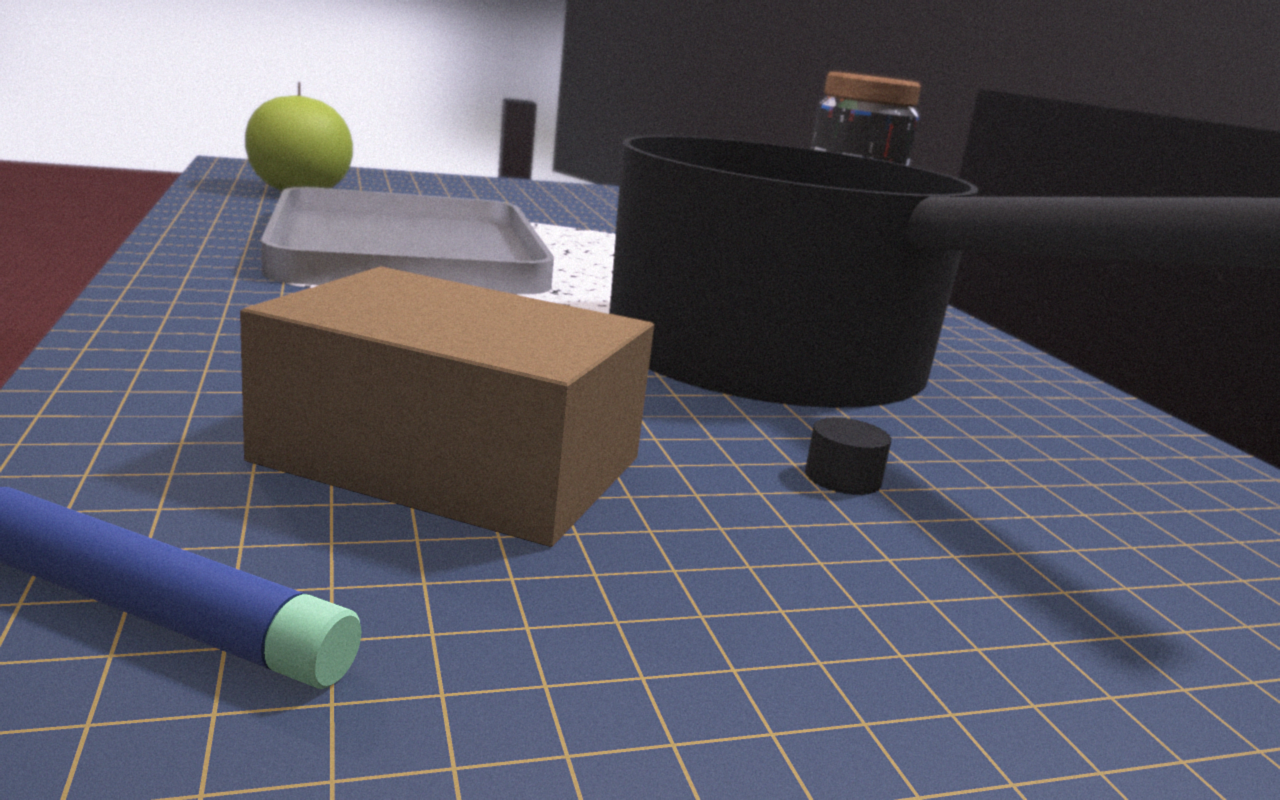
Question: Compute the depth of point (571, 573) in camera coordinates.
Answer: Approximately 27.7cm.

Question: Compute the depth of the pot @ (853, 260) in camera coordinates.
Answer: Approximately 40.8cm.

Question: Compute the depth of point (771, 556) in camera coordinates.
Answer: Approximately 30.0cm.

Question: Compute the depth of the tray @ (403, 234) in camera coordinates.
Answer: Approximately 64.9cm.

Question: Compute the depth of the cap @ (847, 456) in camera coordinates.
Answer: Approximately 34.5cm.

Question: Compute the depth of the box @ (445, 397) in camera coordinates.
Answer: Approximately 28.6cm.

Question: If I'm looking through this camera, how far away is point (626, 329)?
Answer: Approximately 32.7cm.

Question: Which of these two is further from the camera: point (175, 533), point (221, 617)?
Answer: Point (175, 533).

